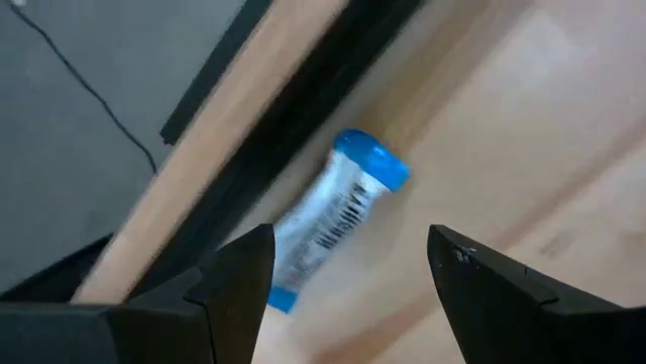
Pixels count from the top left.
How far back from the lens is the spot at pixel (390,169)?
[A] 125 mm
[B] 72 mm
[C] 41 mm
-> [A] 125 mm
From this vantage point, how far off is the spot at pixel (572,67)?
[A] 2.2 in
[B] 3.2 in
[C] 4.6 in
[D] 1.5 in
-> [C] 4.6 in
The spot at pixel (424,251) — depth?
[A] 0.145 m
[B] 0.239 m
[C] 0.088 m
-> [A] 0.145 m
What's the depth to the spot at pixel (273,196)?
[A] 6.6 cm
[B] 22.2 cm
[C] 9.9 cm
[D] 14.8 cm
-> [D] 14.8 cm
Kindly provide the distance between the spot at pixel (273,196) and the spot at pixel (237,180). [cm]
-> 1.8 cm
